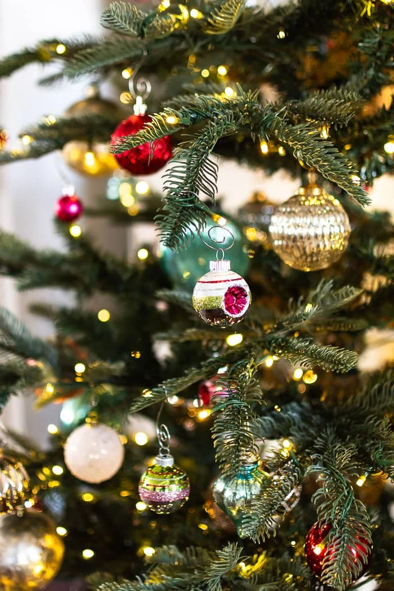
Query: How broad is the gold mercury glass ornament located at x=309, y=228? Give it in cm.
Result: That'd be about 8.0 cm.
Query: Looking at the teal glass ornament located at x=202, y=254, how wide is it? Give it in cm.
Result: About 9.5 cm, judging by the image.
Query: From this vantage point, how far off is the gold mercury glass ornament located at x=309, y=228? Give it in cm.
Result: 82.2 cm from the camera.
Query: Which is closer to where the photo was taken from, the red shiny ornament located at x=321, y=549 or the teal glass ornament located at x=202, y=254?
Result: The red shiny ornament, it seems.
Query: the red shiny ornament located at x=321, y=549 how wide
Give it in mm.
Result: I'd say 55 mm.
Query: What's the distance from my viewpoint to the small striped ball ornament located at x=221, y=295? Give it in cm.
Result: About 74.8 cm.
